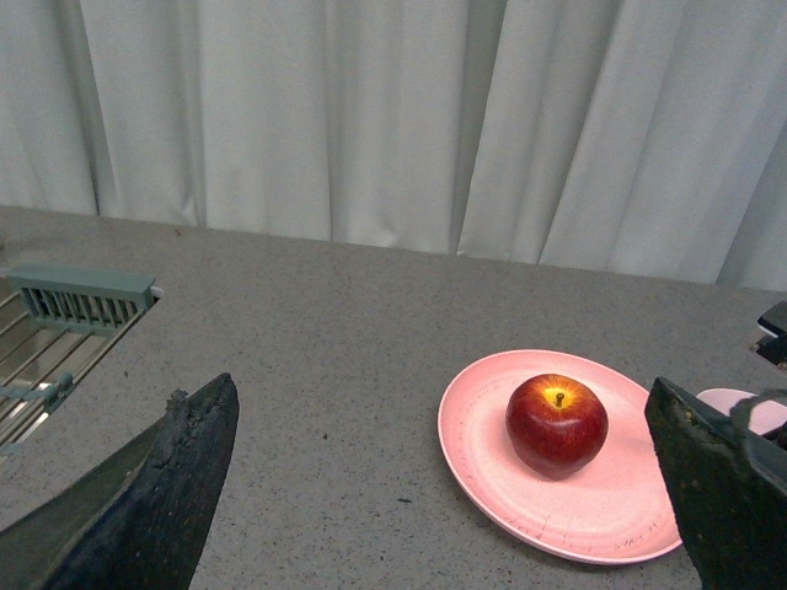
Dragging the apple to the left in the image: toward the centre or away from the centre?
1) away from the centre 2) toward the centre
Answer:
2) toward the centre
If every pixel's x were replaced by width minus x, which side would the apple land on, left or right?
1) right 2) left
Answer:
2) left
